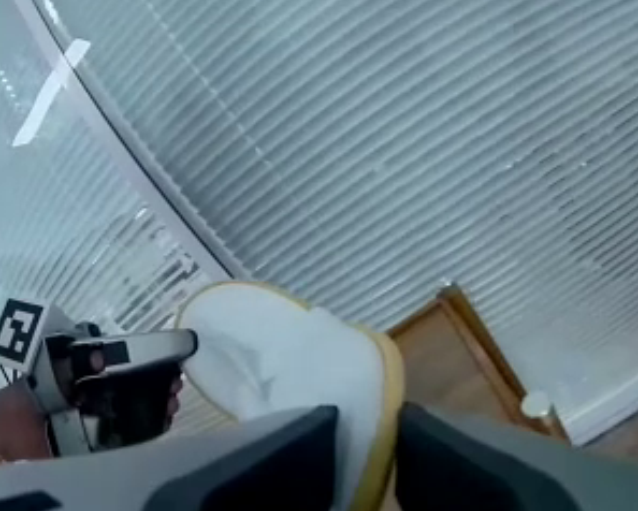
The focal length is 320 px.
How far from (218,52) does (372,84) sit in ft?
0.783

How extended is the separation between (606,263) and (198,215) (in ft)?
2.492

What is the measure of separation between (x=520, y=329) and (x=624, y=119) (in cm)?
43.5

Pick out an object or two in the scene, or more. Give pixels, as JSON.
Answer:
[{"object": "slipper", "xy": [297, 363]}]

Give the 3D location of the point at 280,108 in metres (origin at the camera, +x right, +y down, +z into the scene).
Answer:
(-0.061, -0.219, 0.460)

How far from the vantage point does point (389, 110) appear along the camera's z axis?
1.446 ft

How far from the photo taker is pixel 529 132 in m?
0.419

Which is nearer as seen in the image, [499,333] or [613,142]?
[613,142]

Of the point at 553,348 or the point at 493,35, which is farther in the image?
the point at 553,348

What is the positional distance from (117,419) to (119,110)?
0.481m

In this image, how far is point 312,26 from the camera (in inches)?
16.01

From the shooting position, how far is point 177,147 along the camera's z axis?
19.75 inches

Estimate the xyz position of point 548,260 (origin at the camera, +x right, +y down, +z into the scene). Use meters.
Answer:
(0.409, 0.012, 0.493)

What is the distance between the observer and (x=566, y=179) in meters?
0.436

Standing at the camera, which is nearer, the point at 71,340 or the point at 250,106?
the point at 71,340

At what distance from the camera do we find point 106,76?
46.4 centimetres

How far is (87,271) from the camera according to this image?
0.615m

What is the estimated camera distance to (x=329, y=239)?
53.1 centimetres
